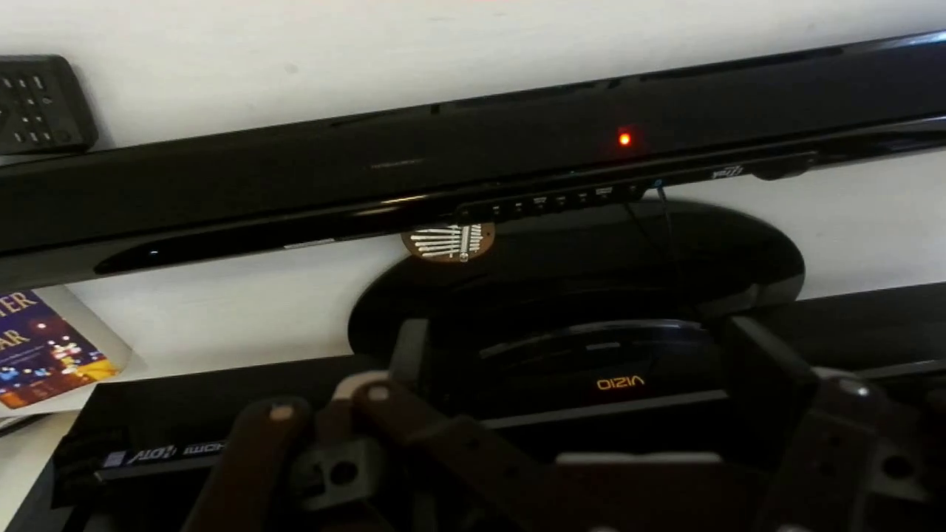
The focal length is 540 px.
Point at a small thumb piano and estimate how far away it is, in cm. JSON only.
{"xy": [447, 244], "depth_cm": 39.3}
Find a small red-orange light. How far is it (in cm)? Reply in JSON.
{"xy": [624, 138], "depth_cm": 31.6}
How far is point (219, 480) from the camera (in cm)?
8.9
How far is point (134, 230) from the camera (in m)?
0.314
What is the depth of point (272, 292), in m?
0.437
